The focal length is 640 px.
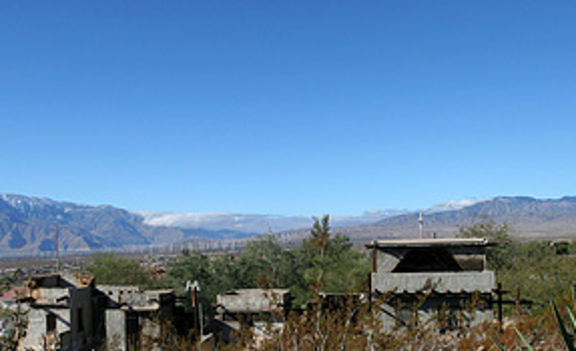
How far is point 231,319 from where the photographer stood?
1646 cm

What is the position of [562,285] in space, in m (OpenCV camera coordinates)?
(9.65, 3.96, 22.79)

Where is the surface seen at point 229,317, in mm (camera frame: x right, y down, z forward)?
(-1552, 3793, 16633)

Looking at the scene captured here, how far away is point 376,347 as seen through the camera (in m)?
5.39

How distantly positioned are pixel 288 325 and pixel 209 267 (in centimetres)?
3075

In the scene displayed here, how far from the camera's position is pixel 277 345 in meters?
5.63

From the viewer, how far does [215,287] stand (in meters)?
32.6

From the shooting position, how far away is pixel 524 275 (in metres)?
26.7

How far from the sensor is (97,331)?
2007cm

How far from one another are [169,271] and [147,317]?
56.3ft

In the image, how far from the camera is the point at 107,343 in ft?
53.3

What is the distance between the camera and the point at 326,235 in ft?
24.4

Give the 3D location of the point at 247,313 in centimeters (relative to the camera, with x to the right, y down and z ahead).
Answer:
(-96, 329, 1488)

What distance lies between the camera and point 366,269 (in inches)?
1189
